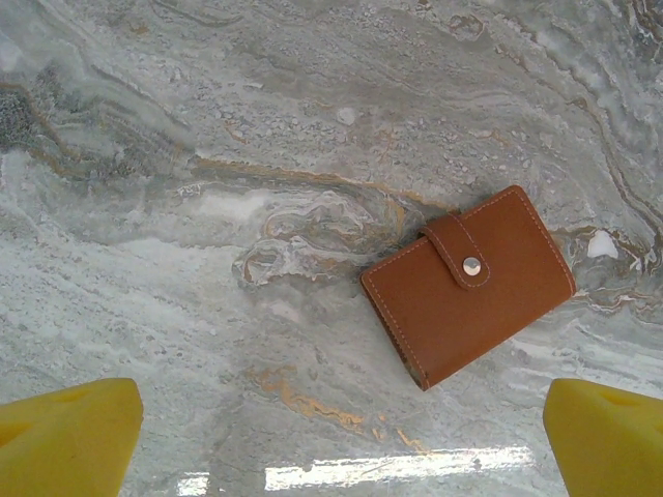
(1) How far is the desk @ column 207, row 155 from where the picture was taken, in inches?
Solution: about 8.7 in
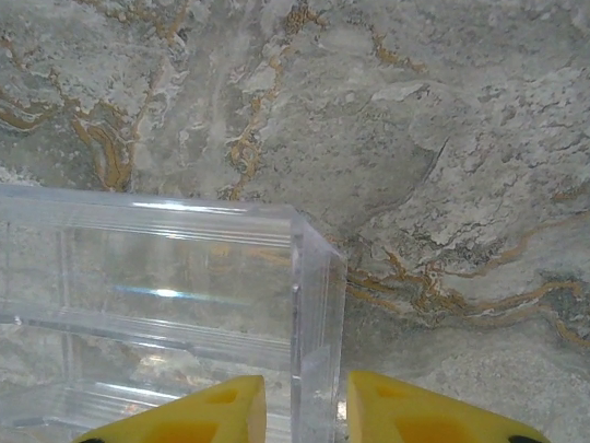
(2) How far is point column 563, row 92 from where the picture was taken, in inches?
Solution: about 4.6 in
